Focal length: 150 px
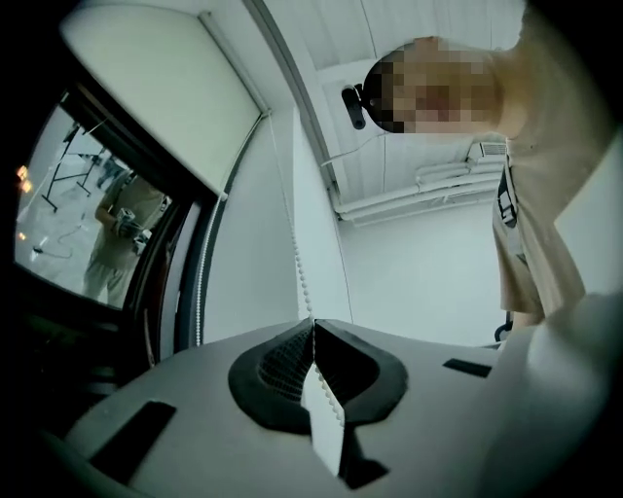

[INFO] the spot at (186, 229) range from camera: 0.3 meters.
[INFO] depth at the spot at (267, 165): 0.4 meters.
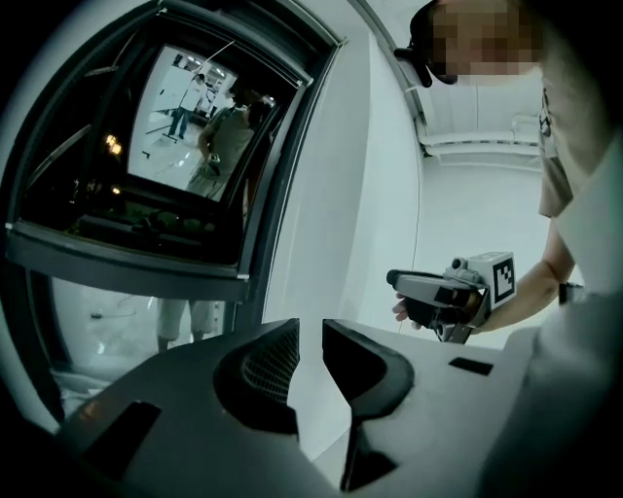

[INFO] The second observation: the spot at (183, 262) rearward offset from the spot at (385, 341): 0.2 meters.
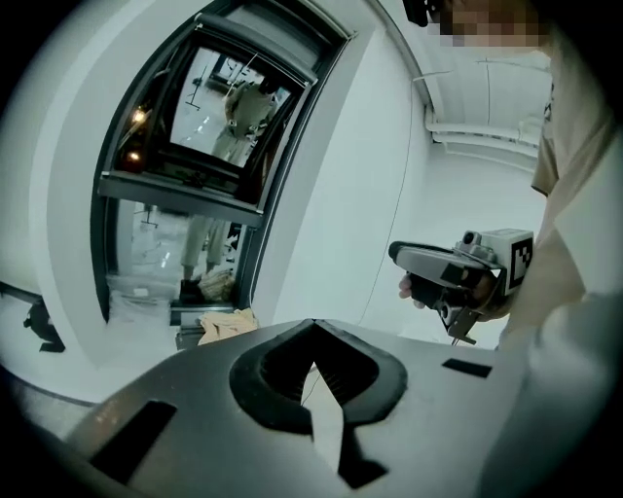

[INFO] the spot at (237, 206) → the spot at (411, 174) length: 1.3 meters.
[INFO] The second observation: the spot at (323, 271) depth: 0.3 meters.
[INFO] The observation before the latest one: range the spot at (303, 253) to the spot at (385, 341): 0.3 meters.
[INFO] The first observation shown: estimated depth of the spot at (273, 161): 0.4 meters.
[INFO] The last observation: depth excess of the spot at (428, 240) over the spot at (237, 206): 0.7 meters.
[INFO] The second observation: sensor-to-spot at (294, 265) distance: 0.3 meters.
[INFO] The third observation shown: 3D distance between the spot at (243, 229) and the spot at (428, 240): 1.8 meters.
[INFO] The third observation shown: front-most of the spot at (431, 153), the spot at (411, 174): The spot at (411, 174).
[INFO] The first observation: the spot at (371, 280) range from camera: 1.6 meters.
